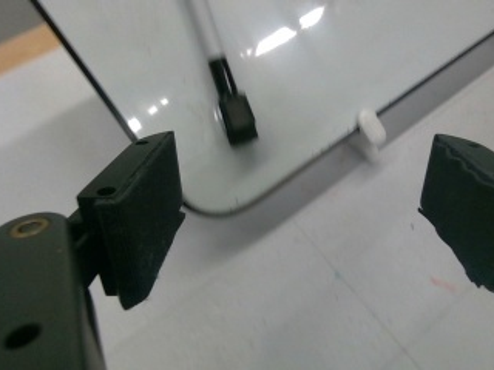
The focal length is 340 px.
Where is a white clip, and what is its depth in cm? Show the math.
Position in the image: (372, 137)
Opposite edges: (360, 133), (385, 138)
Apparent size = √((385 − 360)² + (138 − 133)²) = 25 px
Physical size ≈ 1.5 cm
Distance from the camera = focal length × physical size ÷ apparent size = 340 × 1.5 ÷ 25 = 20.4 cm
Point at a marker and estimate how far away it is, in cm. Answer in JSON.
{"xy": [238, 116], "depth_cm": 16.9}
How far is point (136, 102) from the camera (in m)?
0.17
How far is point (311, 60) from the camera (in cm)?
19.3
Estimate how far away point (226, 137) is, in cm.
18.0
